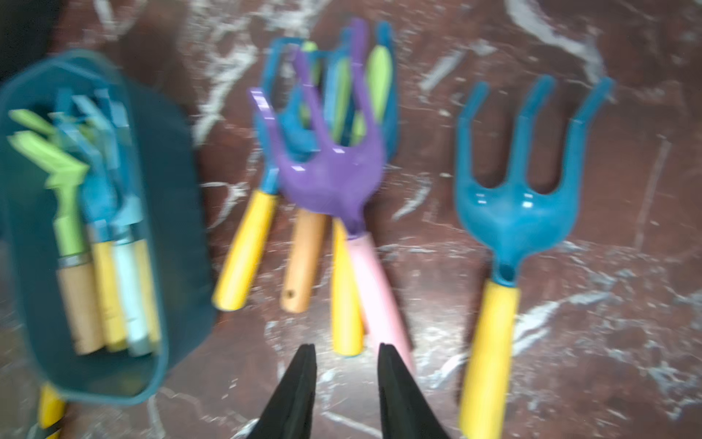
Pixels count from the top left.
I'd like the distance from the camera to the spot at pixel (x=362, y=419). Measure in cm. Relative to the camera, the spot at pixel (x=362, y=419) sits at a depth of 20.7cm.
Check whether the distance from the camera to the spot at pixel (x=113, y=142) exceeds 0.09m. yes
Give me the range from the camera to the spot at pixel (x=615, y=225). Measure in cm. In this image, the depth of the spot at pixel (x=615, y=225) is roughly 15.2cm.
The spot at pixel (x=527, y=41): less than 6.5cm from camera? no
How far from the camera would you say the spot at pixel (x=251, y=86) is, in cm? The distance from the camera to the spot at pixel (x=251, y=86) is 21.3cm.
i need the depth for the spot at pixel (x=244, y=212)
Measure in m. The estimated depth of the spot at pixel (x=244, y=212) from the camera is 0.223m.
